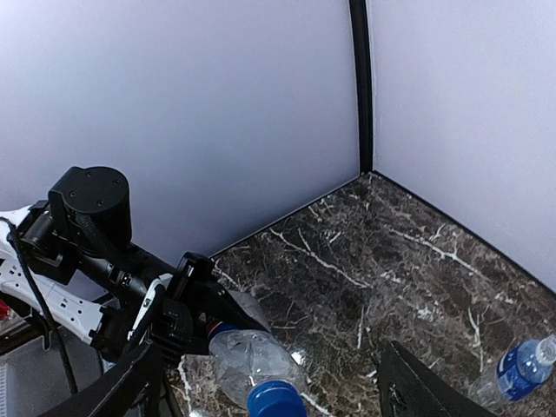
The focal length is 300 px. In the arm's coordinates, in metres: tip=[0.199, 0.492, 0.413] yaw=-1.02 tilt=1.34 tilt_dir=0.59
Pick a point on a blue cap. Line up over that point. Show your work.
Blue cap: at (274, 399)
Going straight down, the gripper lands at: (293, 404)
Error right in the picture ≈ -0.010 m
Error up in the picture ≈ 0.003 m
Picture right, in the arm's axes = (cos(yaw), sin(yaw)) = (cos(-1.02), sin(-1.02)) = (0.523, -0.852)
Picture up, in the arm's axes = (-sin(yaw), cos(yaw)) = (0.852, 0.523)
Move = error right × picture right + error up × picture up = -0.010 × (0.523, -0.852) + 0.003 × (0.852, 0.523) = (-0.003, 0.010) m
Goal = tip + move = (0.199, 0.492) + (-0.003, 0.010) = (0.196, 0.502) m
Length of the move = √((-0.003)² + 0.010²) = 0.010 m
Lined up before moving (within 0.02 m)? 0.010 < 0.02, so yes
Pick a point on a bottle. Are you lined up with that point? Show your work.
Bottle: at (259, 377)
Going straight down, the gripper lands at: (293, 404)
Error right in the picture ≈ -0.022 m
Error up in the picture ≈ 0.023 m
Picture right, in the arm's axes = (cos(yaw), sin(yaw)) = (cos(-1.02), sin(-1.02)) = (0.523, -0.852)
Picture up, in the arm's axes = (-sin(yaw), cos(yaw)) = (0.852, 0.523)
Move = error right × picture right + error up × picture up = -0.022 × (0.523, -0.852) + 0.023 × (0.852, 0.523) = (0.008, 0.031) m
Goal = tip + move = (0.199, 0.492) + (0.008, 0.031) = (0.207, 0.523) m
Length of the move = √(0.008² + 0.031²) = 0.032 m
Lined up (within 0.02 m)? 0.032 ≥ 0.02, so no
